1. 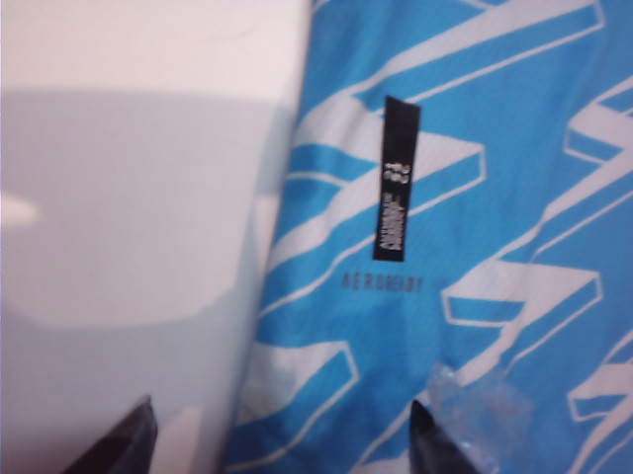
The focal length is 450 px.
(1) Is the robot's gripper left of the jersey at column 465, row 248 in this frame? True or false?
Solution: True
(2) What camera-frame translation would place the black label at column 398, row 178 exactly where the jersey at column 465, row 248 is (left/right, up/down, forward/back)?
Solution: Right: 26mm, down: 23mm, forward: 15mm
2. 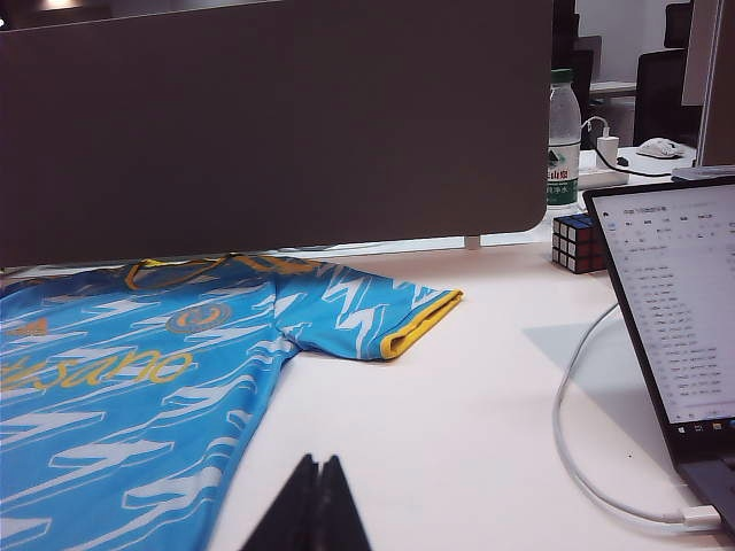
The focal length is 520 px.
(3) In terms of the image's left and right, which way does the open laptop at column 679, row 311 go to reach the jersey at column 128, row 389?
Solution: Left
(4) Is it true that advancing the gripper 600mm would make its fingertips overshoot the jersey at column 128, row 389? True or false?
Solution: True
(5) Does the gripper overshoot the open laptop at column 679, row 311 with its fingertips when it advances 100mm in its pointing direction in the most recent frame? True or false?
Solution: False
